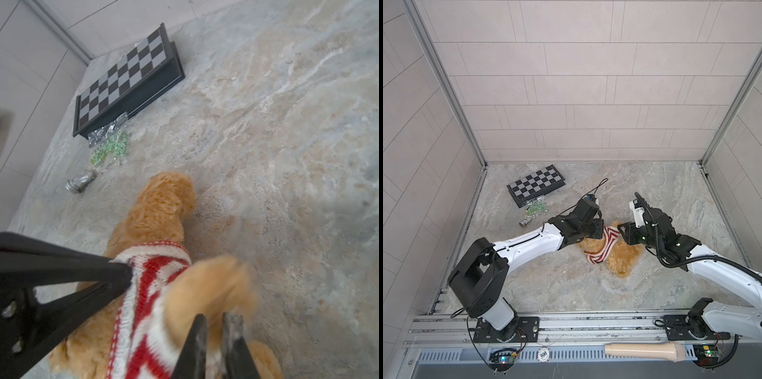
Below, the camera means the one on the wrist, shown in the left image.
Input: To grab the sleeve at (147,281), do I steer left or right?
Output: left
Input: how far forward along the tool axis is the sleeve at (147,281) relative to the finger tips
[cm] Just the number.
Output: 4.3
